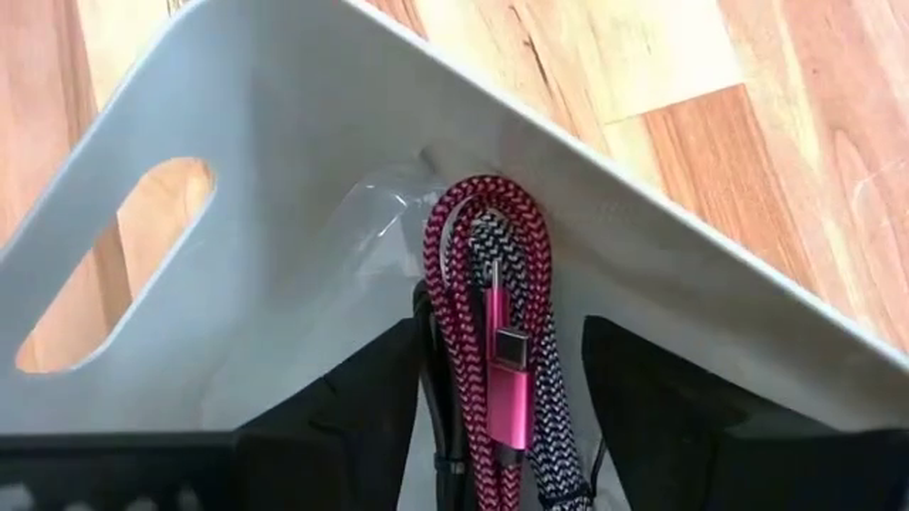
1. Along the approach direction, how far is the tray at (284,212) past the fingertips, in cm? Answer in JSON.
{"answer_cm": 6.6}
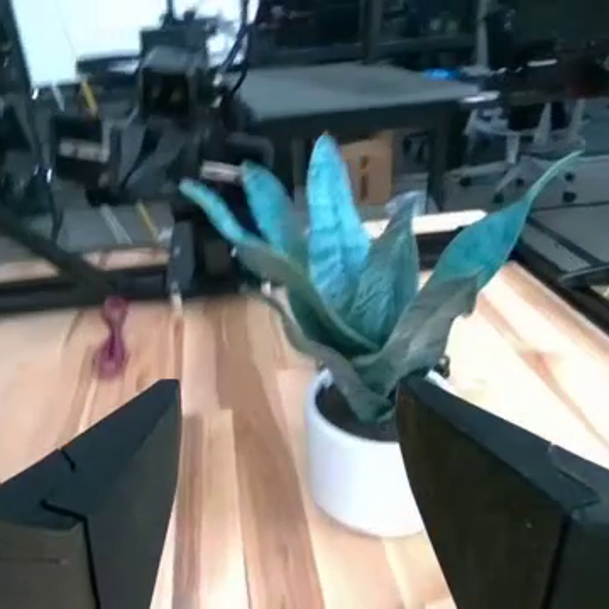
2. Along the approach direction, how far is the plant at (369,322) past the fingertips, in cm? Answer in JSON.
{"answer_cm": 18.2}
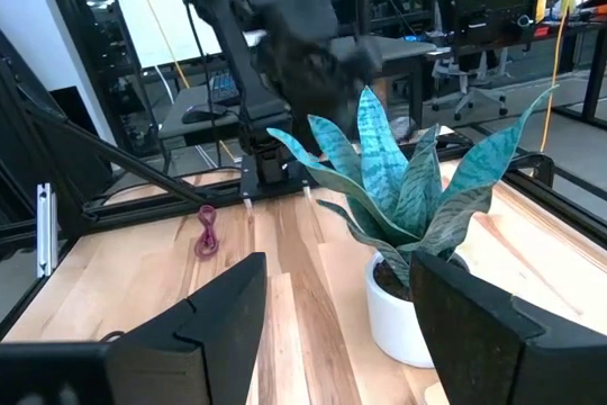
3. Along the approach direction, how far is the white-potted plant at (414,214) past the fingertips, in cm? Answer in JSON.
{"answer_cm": 15.9}
